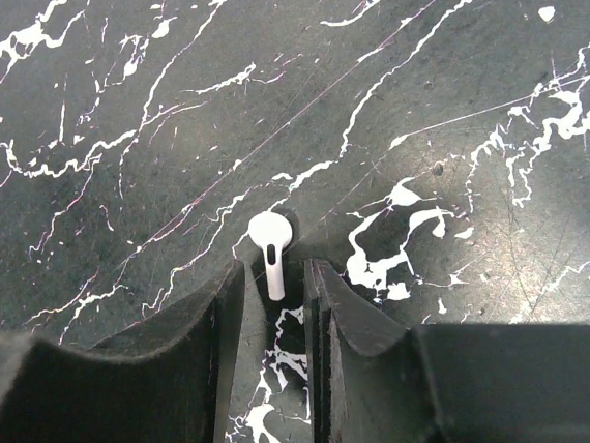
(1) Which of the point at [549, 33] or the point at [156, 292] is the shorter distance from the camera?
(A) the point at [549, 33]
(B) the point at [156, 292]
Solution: A
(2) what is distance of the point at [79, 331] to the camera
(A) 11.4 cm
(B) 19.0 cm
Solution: B
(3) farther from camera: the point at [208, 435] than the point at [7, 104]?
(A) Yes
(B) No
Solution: B
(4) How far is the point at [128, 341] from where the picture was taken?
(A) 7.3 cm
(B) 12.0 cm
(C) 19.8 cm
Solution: A
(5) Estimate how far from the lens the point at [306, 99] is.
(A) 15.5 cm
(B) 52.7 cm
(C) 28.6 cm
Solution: A
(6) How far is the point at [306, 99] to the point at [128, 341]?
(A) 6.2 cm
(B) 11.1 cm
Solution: B
